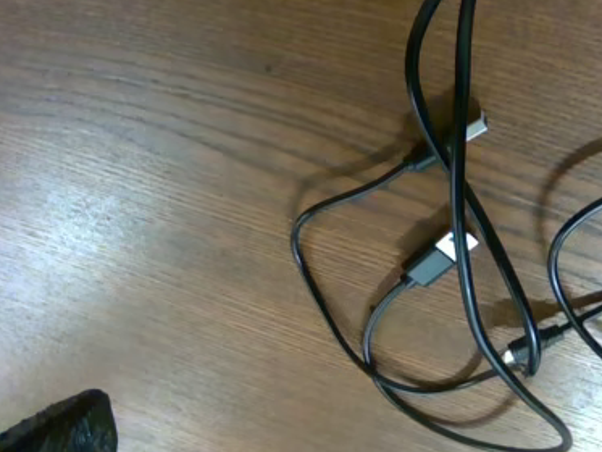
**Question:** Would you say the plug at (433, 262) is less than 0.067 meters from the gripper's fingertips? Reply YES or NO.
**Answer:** NO

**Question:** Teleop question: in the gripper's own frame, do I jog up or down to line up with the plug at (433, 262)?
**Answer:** down

